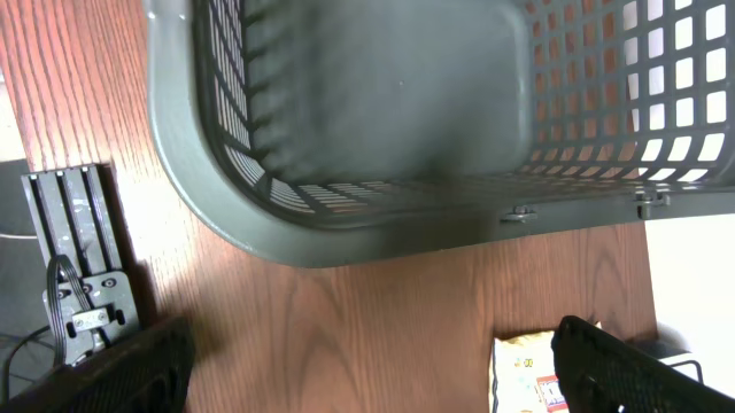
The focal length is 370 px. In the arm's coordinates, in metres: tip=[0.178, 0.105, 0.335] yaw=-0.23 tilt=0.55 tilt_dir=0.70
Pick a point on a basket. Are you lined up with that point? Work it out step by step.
Basket: pixel (343, 230)
Going straight down, the gripper lands at: (306, 275)
Error right in the picture ≈ 0.017 m
Error up in the picture ≈ 0.021 m
Picture right, in the arm's axes = (cos(yaw), sin(yaw)) = (cos(-0.23), sin(-0.23)) = (0.974, -0.228)
Picture up, in the arm's axes = (-sin(yaw), cos(yaw)) = (0.228, 0.974)
Move = error right · picture right + error up · picture up = 0.017 · (0.974, -0.228) + 0.021 · (0.228, 0.974) = (0.021, 0.017) m
Target = tip + move = (0.178, 0.105) + (0.021, 0.017) = (0.199, 0.122) m
Length of the move = √(0.021² + 0.017²) = 0.027 m
Lined up (within 0.02 m)? 0.027 ≥ 0.02, so no
